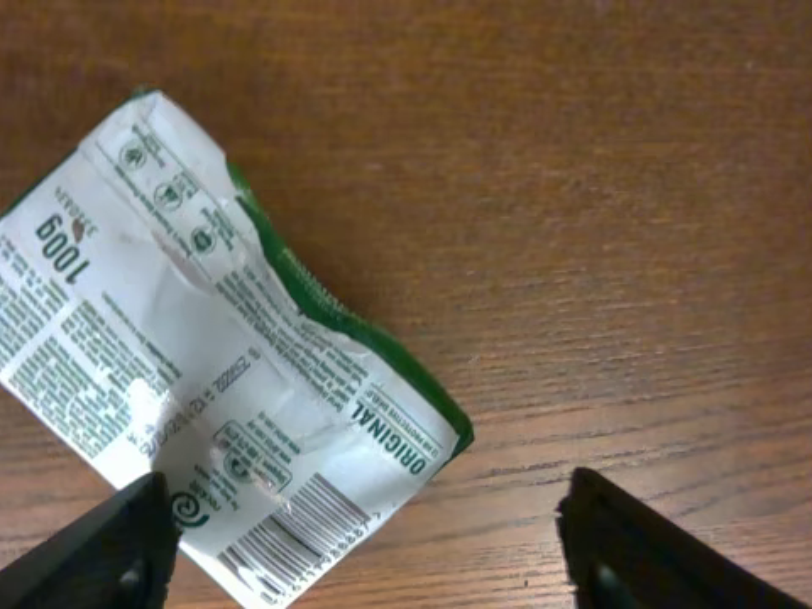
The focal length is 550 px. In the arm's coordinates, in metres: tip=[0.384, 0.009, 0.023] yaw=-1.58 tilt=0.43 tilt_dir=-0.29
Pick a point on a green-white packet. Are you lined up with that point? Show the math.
Green-white packet: at (129, 298)
Where the gripper would land: (369, 500)
Offset right in the picture ≈ -0.039 m
Offset up in the picture ≈ 0.035 m
Picture right, in the arm's axes = (cos(yaw), sin(yaw)) = (cos(-1.58), sin(-1.58)) = (-0.009, -1.000)
Picture up, in the arm's axes = (-sin(yaw), cos(yaw)) = (1.000, -0.009)
Move = offset right × picture right + offset up × picture up = -0.039 × (-0.009, -1.000) + 0.035 × (1.000, -0.009) = (0.035, 0.039) m
Goal = tip + move = (0.384, 0.009) + (0.035, 0.039) = (0.419, 0.048) m
Distance to move = √(0.035² + 0.039²) = 0.052 m
Lined up (within 0.02 m)? 0.052 ≥ 0.02, so no
